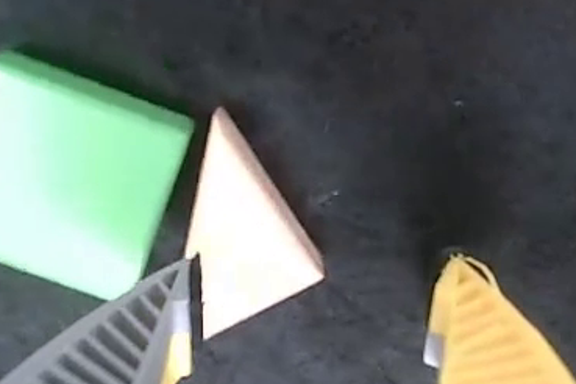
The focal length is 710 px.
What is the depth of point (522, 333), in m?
0.103
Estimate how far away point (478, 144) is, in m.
0.119
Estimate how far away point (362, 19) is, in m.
0.113
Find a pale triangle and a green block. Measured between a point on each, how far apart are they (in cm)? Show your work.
Pale triangle: at (259, 259), depth ≈ 12.5 cm
Green block: at (69, 163), depth ≈ 11.8 cm
Difference in the image plane ≈ 3.6 cm
Depth difference = 12.5 - 11.8 = 0.7 cm
Straight-line distance = √(difference in the image plane² + depth difference²) = √(3.6² + 0.7²) = 3.7 cm
